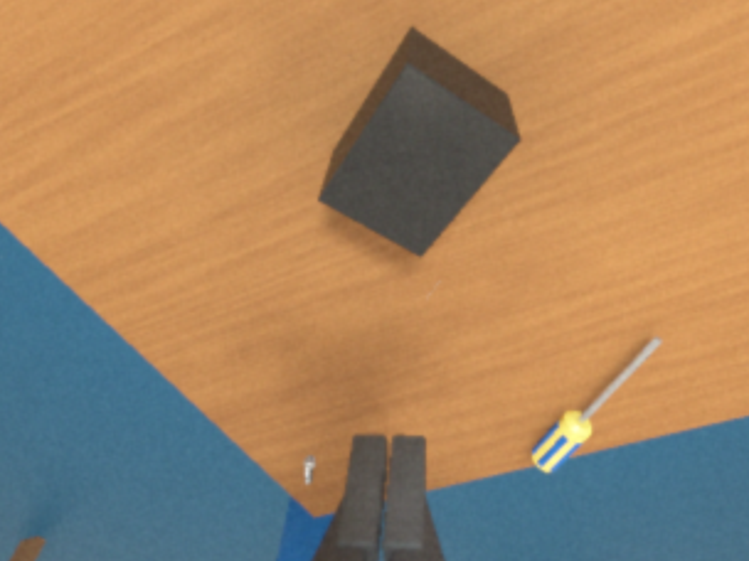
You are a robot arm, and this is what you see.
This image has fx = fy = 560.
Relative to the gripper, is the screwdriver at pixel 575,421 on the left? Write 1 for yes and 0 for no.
0

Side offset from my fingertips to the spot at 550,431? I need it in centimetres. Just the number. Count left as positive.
-8.3

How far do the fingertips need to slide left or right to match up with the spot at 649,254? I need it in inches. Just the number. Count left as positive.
-4.5

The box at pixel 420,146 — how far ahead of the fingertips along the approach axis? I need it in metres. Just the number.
0.111

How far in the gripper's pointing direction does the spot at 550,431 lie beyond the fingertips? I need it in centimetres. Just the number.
15.1

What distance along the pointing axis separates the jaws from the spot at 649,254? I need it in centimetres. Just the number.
15.9

